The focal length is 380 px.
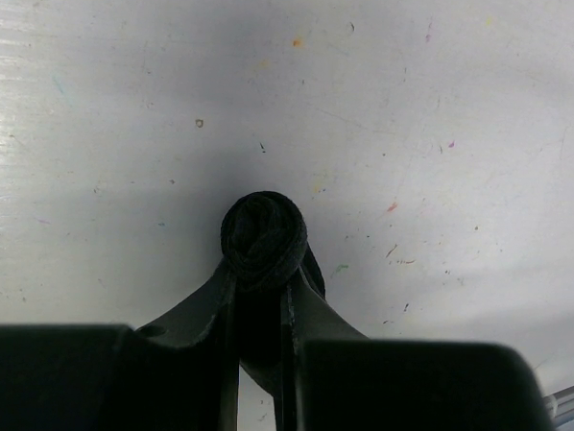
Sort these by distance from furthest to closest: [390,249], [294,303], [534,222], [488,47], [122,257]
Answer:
[534,222] > [390,249] > [488,47] > [122,257] > [294,303]

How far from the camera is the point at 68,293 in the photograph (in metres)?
0.136

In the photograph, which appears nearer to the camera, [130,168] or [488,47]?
[130,168]

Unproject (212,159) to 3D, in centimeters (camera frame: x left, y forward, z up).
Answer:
(2.7, 13.6, 2.0)

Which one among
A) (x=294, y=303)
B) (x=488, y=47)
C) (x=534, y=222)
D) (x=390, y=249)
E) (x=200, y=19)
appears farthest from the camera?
(x=534, y=222)

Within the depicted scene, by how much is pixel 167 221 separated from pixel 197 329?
0.073m

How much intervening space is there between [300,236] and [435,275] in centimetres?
12.4

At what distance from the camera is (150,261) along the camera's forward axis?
145mm

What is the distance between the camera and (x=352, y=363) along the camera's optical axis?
32 millimetres

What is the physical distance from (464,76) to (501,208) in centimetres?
9.7

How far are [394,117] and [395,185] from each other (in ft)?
0.112

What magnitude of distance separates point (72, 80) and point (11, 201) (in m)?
0.043

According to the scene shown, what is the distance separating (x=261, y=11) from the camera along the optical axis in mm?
120

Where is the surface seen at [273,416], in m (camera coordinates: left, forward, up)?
(0.009, 0.228, -0.123)

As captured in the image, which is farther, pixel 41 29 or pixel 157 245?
pixel 157 245

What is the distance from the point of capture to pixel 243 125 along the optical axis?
135 mm

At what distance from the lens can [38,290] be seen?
131mm

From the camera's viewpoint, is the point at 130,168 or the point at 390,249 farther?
the point at 390,249

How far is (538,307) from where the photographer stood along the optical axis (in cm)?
31.8

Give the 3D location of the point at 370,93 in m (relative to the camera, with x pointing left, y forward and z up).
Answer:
(-0.033, 0.152, 0.049)

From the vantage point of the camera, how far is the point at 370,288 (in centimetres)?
21.0

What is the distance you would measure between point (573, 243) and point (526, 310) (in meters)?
0.065

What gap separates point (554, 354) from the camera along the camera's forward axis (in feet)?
1.280
